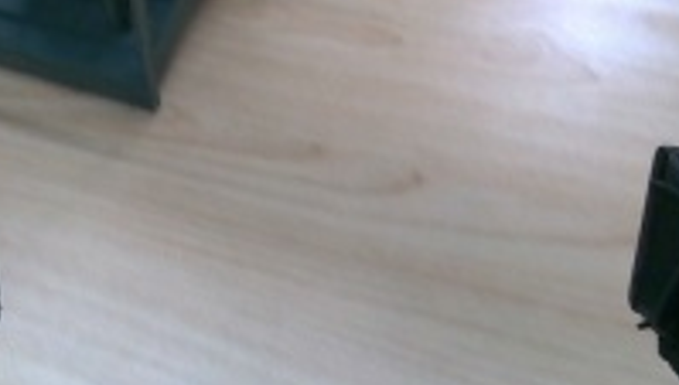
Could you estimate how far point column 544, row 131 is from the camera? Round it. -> 25 centimetres
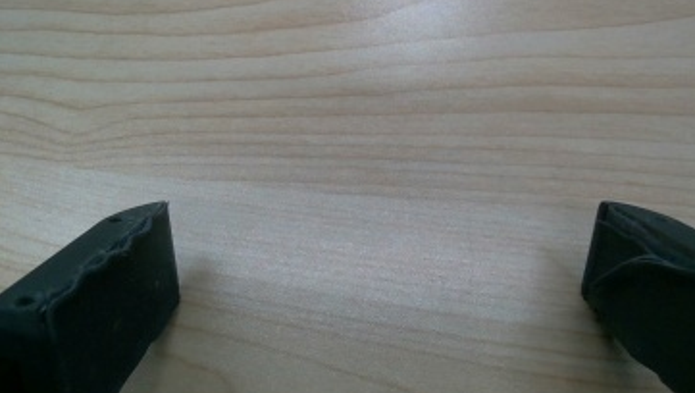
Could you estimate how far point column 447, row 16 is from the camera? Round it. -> 13 centimetres
